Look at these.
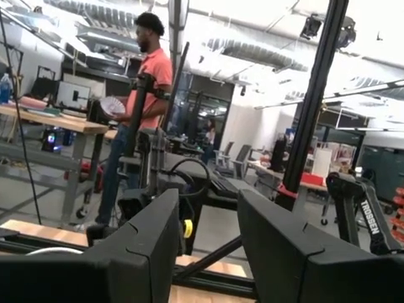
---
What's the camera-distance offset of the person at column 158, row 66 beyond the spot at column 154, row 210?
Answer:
Approx. 175.2 centimeters.
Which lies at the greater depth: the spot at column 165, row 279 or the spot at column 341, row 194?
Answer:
The spot at column 341, row 194.
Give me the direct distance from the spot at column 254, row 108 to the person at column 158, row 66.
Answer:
Approx. 397.0 centimeters.
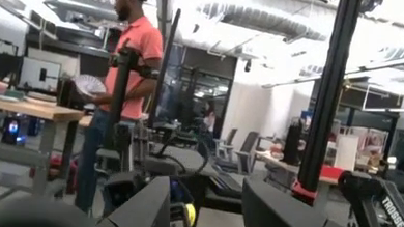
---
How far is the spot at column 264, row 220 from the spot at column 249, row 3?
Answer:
Approx. 460.6 centimeters.
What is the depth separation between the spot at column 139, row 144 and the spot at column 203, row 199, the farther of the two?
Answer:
Approx. 54.5 centimeters.
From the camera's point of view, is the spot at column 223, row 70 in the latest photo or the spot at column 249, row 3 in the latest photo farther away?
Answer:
The spot at column 223, row 70 in the latest photo.
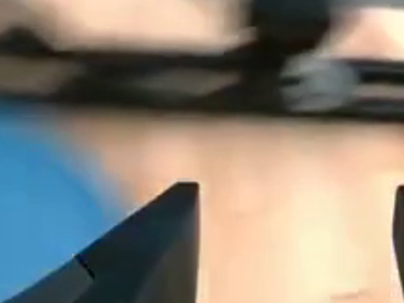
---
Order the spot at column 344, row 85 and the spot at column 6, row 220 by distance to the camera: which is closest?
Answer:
The spot at column 6, row 220.
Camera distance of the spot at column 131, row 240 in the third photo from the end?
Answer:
Approx. 6.4 centimeters.
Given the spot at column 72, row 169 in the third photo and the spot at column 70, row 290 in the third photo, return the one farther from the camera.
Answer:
The spot at column 72, row 169 in the third photo.
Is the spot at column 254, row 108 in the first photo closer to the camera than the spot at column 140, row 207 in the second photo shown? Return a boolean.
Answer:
False
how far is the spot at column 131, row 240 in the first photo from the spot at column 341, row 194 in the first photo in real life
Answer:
Approx. 69.2 centimeters.
